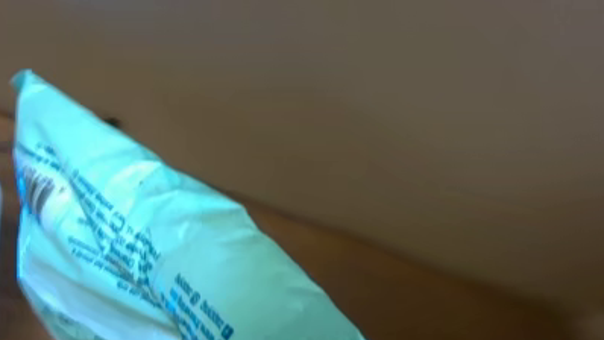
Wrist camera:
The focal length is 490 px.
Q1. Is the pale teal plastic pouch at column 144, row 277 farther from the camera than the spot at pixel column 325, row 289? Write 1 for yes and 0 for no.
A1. 0

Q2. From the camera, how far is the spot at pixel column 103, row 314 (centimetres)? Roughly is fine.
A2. 11 cm

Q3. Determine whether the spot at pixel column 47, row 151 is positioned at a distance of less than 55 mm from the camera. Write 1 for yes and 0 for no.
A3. 0

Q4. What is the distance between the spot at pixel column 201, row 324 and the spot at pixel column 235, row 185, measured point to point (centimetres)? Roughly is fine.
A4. 39 cm

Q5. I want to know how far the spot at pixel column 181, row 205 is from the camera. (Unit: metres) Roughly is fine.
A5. 0.09 m

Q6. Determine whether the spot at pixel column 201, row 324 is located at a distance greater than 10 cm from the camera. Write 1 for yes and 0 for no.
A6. 0

